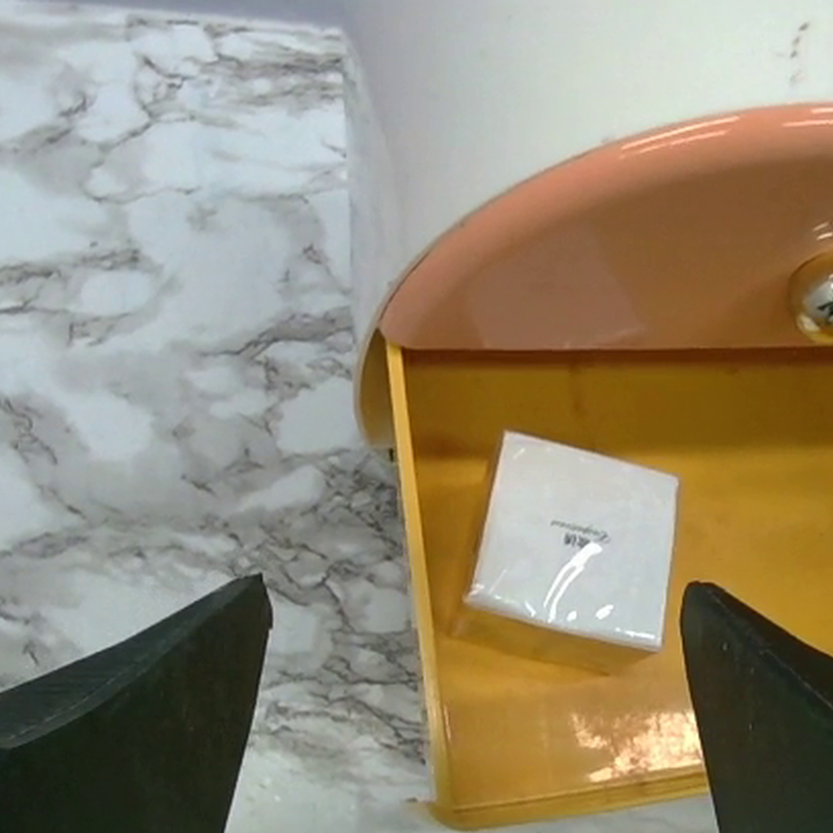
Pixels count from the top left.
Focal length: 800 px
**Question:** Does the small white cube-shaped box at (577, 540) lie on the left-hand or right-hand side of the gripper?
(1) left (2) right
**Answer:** (2)

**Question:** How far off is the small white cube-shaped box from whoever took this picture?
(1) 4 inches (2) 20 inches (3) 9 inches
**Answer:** (3)

